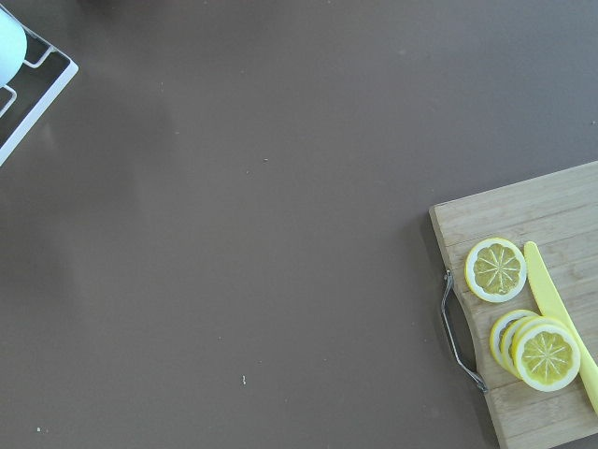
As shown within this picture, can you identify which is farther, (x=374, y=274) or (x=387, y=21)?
(x=387, y=21)

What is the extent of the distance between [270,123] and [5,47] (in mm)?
220

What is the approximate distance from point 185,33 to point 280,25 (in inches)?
3.78

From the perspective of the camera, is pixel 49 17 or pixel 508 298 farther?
pixel 49 17

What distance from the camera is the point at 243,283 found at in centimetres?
40.7

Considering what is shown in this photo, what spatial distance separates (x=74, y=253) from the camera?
404mm

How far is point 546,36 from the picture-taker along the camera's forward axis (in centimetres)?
45.1

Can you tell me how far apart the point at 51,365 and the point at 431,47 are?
476mm

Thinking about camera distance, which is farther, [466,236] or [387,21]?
[387,21]

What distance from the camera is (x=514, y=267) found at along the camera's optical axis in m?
0.401

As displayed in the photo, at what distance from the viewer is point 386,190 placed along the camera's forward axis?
424 millimetres

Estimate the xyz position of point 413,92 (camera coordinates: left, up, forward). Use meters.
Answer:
(-0.115, 0.136, 0.437)

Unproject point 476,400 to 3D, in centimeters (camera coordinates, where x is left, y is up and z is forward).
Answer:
(-16.4, -16.1, 40.3)

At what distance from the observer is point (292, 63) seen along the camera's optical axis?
436mm

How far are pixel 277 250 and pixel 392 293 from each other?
4.61 inches

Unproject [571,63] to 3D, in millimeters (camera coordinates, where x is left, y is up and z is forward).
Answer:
(-282, 170, 448)

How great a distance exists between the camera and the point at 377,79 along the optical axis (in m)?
0.438

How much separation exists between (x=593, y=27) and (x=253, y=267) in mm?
434

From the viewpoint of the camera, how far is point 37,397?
1.272 ft

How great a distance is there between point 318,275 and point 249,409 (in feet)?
0.446

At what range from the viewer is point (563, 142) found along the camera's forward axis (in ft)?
1.435
